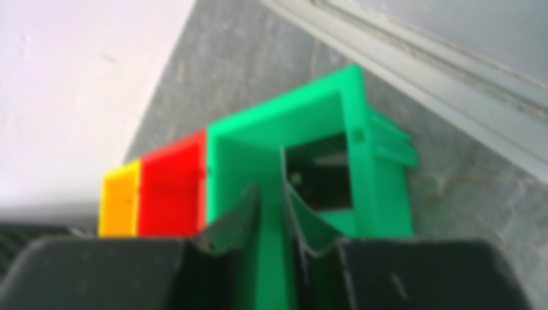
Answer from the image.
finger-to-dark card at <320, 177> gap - 0.067 m.
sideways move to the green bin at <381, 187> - Right: 0.052 m.
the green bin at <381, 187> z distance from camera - 0.129 m.
